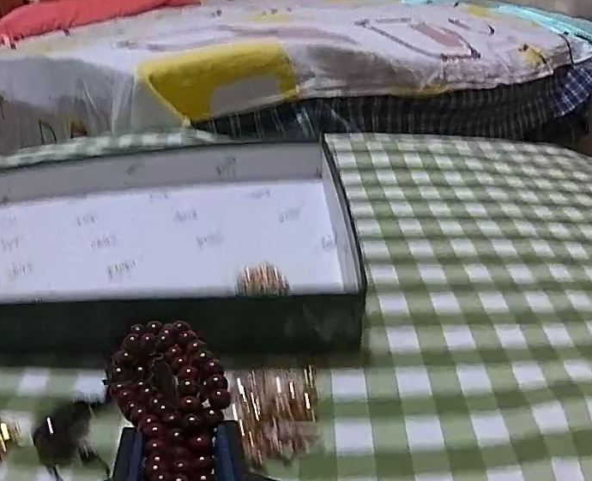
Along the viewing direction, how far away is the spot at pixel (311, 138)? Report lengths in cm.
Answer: 39.9 cm
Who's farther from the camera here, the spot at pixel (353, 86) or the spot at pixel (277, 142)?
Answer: the spot at pixel (353, 86)
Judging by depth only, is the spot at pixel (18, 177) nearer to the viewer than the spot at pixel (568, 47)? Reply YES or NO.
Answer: YES
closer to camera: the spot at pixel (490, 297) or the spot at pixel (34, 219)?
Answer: the spot at pixel (490, 297)
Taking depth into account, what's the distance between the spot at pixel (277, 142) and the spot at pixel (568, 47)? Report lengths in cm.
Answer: 127.2 cm
